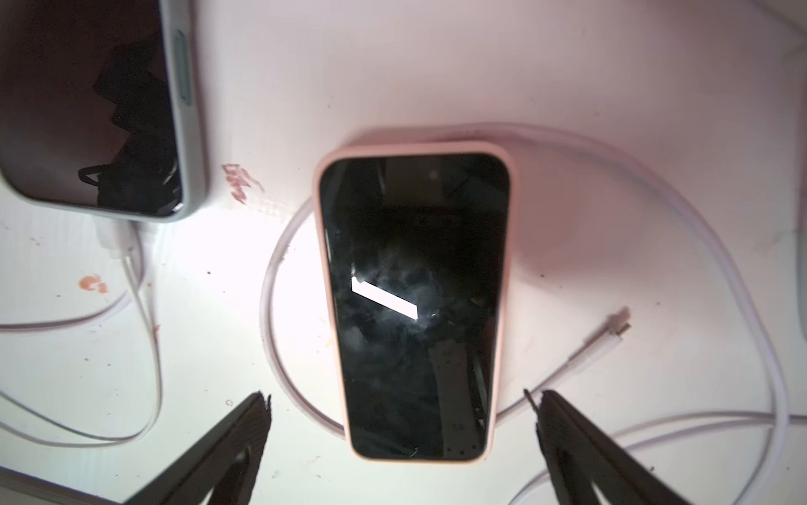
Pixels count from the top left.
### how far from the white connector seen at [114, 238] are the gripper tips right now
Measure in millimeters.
Around 131 mm.

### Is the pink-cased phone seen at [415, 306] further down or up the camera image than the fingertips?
Up.

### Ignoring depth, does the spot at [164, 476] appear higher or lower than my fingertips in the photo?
Lower.

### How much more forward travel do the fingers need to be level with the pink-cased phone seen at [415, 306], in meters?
Around 0.035 m.

